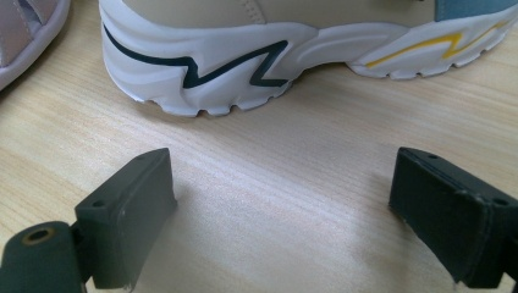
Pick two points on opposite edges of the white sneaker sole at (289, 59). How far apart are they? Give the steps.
Actual size ~ 16.9 cm
Opposite edges: (104, 57), (471, 61)
Size in the image = sqrt((471 - 104)**2 + (61 - 57)**2) = 367 px
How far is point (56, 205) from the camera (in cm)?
10.1
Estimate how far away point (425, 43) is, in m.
0.114
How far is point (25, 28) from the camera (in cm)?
12.5
